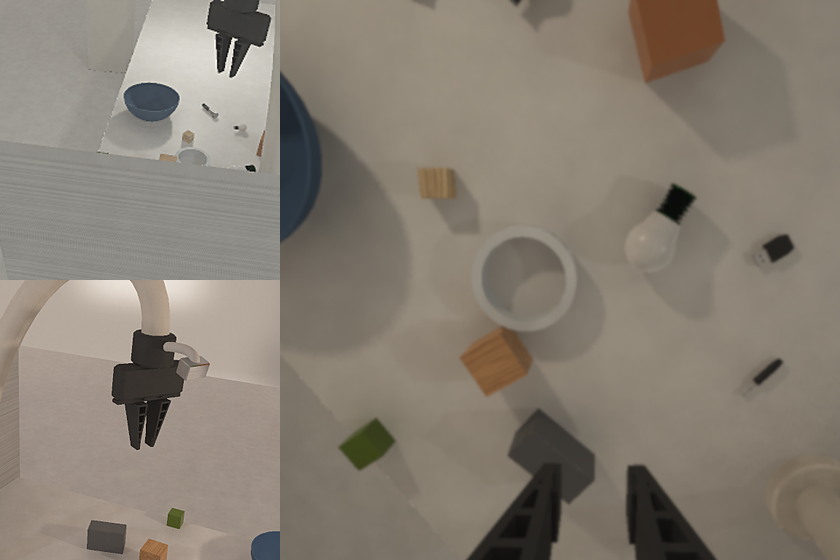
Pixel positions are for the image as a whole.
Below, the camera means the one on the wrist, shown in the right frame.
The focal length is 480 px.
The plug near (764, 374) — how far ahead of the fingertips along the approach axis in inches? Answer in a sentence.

It's 11.8 inches.

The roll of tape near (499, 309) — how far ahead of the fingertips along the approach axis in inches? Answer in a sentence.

It's 11.4 inches.

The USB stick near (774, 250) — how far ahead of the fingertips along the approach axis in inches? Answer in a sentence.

It's 11.6 inches.

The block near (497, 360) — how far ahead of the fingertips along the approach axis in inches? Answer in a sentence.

It's 10.3 inches.

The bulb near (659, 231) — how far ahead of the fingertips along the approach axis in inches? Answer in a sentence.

It's 10.4 inches.

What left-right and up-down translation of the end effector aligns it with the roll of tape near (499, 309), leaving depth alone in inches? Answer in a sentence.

3.5 inches left and 0.3 inches up should do it.

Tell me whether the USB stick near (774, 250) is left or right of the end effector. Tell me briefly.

Right, judging by the image.

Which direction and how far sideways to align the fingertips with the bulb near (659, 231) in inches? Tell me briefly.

2.0 inches right.

